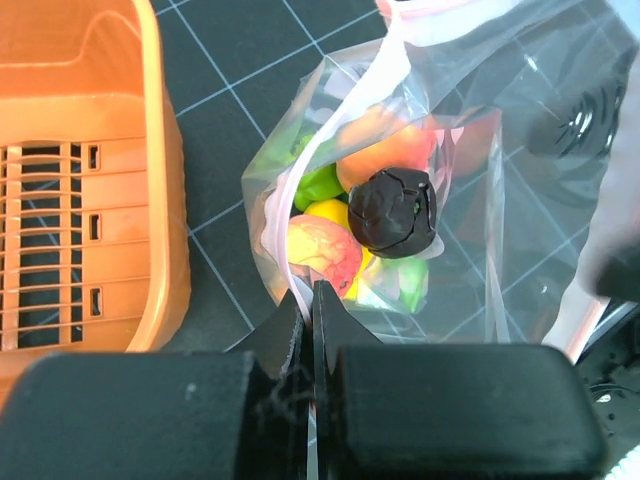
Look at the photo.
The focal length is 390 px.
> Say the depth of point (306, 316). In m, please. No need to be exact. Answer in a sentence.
Seen from the camera, point (306, 316) lies at a depth of 0.11m.
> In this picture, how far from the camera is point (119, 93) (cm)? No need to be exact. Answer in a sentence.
Point (119, 93) appears at a camera distance of 35cm.
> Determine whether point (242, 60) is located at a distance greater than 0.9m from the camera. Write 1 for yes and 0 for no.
0
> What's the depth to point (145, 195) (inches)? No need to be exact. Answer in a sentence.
Point (145, 195) has a depth from the camera of 14in.
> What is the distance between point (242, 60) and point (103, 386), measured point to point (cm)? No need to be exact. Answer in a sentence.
The direct distance between point (242, 60) and point (103, 386) works out to 42cm.
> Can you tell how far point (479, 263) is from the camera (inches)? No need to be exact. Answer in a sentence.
The camera is separated from point (479, 263) by 16in.
